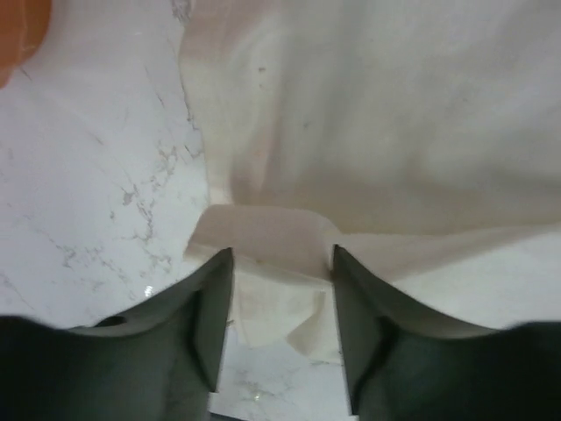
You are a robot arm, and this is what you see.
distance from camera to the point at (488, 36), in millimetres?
It's roughly 139 mm from the lens.

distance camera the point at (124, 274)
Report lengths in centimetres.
The camera is 26.2 cm from the point at (124, 274).

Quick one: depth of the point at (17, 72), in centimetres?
Depth: 17.8 cm.

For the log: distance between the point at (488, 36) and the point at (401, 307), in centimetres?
My estimate is 12.3 cm.

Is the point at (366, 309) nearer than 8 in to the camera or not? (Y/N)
Y.

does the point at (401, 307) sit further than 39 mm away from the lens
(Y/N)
Y.

